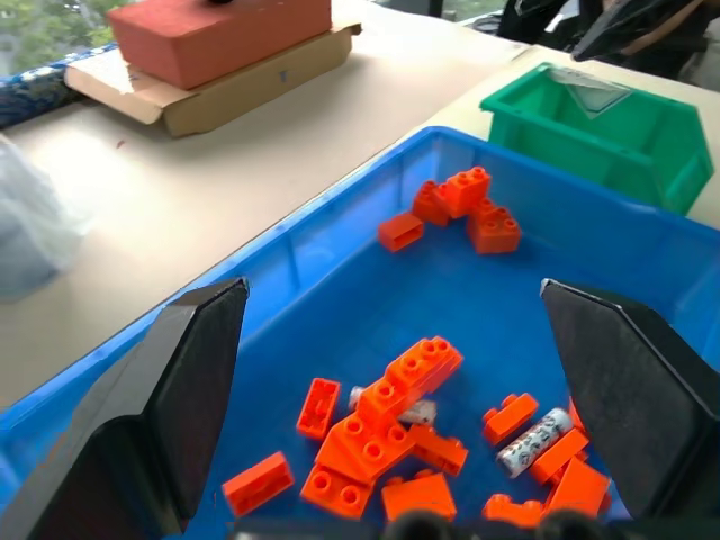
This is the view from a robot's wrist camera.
Of the battery at 534,442 and the spot at 389,141, which one is farther from the camera? -> the spot at 389,141
Taking the spot at 156,451 as the closer one, how much farther is the spot at 378,25? -> about 59.5 centimeters
Roughly how far is the battery at 534,442 from the spot at 156,451 in the actual scene? -> about 19.7 centimeters
is the spot at 624,234 nearer to camera compared to the spot at 699,141
Yes or no? -> yes
Quick one: depth of the spot at 379,111? -> about 47.1 centimeters
From the camera, how far is the spot at 366,281? -> about 29.7 centimeters
